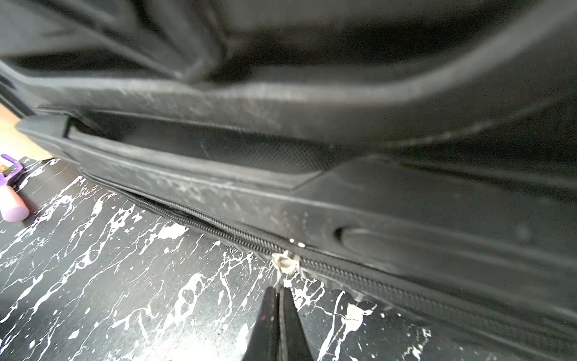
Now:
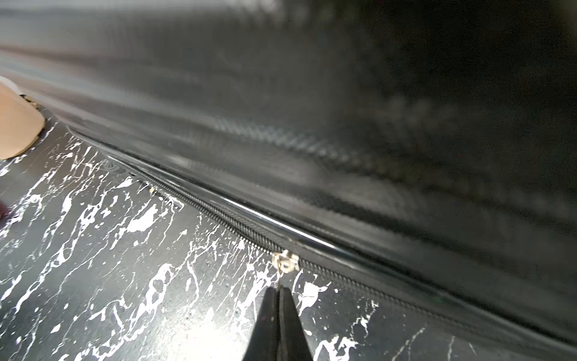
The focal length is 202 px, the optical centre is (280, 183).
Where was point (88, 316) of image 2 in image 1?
[110, 323]
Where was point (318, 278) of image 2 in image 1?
[362, 301]
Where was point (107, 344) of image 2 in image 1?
[129, 356]
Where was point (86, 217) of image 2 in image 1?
[116, 220]
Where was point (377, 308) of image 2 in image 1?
[430, 337]
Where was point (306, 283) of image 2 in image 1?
[349, 305]
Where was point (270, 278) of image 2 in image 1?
[309, 296]
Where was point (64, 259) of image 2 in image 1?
[90, 261]
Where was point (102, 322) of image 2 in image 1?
[125, 331]
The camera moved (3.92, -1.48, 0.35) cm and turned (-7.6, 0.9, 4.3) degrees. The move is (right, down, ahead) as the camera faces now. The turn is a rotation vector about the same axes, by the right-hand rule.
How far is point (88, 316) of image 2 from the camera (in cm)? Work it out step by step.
In image 1: (110, 323)
Lens distortion: small, but non-square pixels can throw off triangulation
Estimated depth ~ 21.6 cm
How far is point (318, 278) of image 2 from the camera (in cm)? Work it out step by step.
In image 1: (362, 301)
Lens distortion: small, but non-square pixels can throw off triangulation
Estimated depth ~ 18.0 cm
